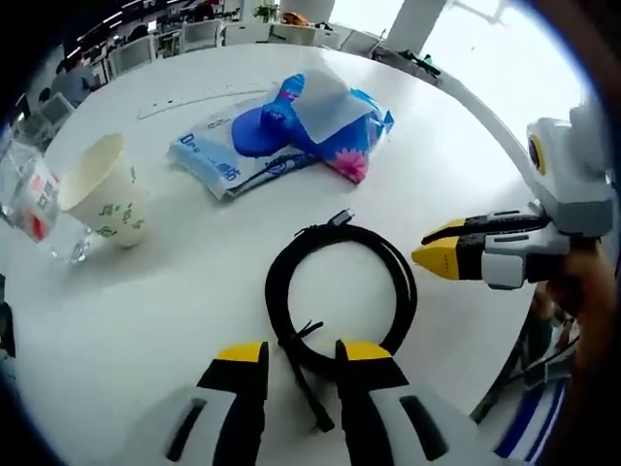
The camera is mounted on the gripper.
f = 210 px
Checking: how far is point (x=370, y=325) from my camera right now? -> 5.9 inches
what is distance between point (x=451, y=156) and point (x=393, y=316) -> 13.5 inches
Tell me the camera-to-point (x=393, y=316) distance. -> 6.2 inches
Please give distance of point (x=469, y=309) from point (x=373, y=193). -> 7.0 inches
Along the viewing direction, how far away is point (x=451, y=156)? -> 11.8 inches
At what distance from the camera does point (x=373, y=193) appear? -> 7.9 inches
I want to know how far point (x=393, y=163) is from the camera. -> 9.2 inches
